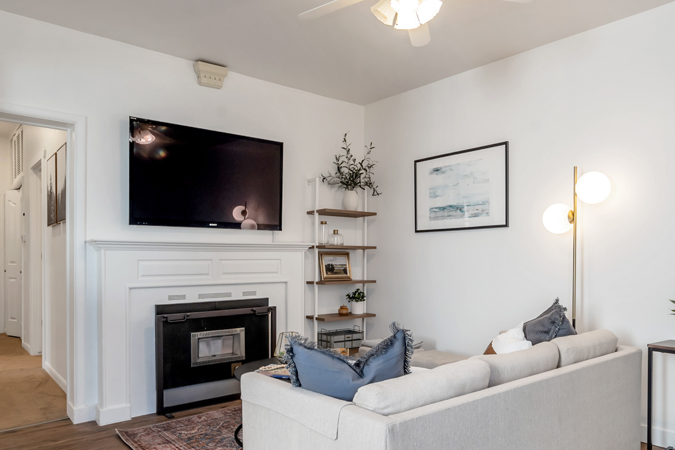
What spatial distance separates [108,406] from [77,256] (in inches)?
41.7

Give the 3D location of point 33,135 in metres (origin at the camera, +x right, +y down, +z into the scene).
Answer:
(-3.29, -0.95, 5.95)

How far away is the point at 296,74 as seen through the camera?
4485 mm

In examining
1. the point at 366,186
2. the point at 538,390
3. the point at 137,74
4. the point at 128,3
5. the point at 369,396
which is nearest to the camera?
the point at 369,396

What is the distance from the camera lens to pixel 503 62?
409 cm

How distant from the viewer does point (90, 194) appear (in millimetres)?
3760

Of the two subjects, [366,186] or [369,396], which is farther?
[366,186]

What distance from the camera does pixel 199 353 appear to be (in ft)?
12.9

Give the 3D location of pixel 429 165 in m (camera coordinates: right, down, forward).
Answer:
(0.81, -0.51, 4.63)

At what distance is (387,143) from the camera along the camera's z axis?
510cm

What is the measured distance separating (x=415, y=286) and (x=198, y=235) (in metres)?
1.94

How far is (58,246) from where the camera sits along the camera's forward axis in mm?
4753

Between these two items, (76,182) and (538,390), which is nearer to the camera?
(538,390)

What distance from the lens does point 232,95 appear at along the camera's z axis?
4.48m

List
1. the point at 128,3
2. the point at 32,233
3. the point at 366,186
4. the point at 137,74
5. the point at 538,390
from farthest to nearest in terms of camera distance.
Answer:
the point at 32,233, the point at 366,186, the point at 137,74, the point at 128,3, the point at 538,390

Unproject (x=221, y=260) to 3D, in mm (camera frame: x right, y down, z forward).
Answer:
(-923, 293, 4226)

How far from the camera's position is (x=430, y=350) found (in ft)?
14.1

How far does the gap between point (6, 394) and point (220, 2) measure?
363cm

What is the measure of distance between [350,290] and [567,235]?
7.39 ft

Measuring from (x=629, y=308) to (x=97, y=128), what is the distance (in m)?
3.78

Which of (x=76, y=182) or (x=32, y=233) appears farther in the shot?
(x=32, y=233)

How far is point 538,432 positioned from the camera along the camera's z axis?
211 centimetres

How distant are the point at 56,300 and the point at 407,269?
3.26 meters
